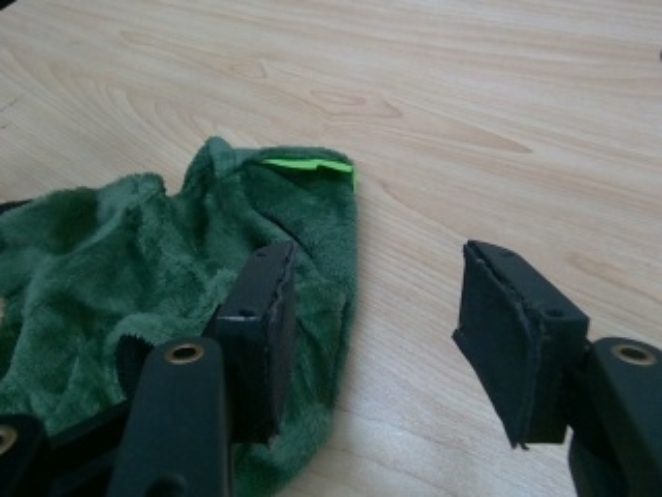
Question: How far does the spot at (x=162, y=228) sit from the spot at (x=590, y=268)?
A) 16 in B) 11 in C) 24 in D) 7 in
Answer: D

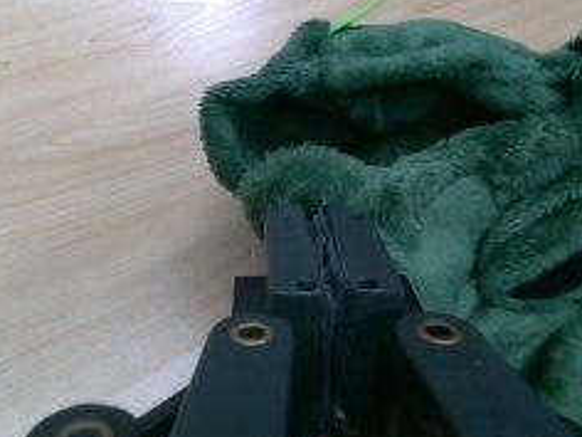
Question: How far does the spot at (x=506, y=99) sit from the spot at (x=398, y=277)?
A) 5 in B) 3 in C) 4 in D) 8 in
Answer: C

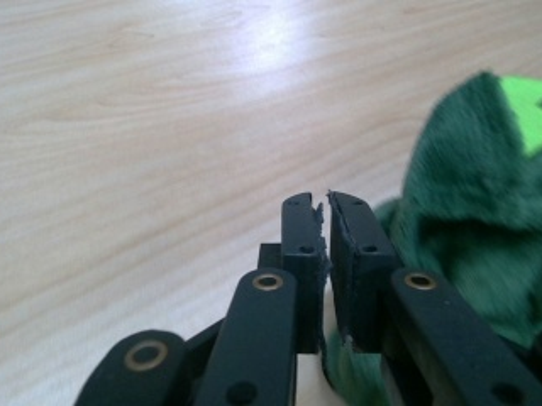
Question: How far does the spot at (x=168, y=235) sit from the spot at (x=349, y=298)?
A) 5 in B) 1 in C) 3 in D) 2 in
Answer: A

